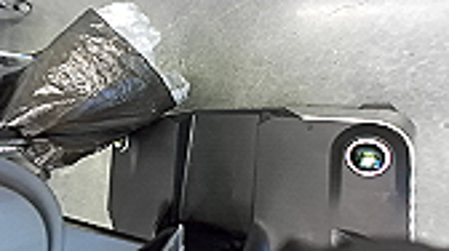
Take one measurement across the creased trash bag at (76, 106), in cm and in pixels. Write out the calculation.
True size ≈ 27.2 cm
Opposite edges: (27, 151), (138, 51)
Apparent size = sqrt((138 - 27)^2 + (151 - 51)^2) = 149 px
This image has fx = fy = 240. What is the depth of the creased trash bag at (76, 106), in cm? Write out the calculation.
Depth = focal length * true size / apparent size = 240 * 27.2 / 149 = 43.8 cm
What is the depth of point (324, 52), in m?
0.623
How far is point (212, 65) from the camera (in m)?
0.781
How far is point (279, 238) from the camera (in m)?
0.398
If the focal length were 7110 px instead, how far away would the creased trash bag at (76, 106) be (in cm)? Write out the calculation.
Depth = focal length * true size / apparent size = 7110 * 27.2 / 149 = 1297.9 cm
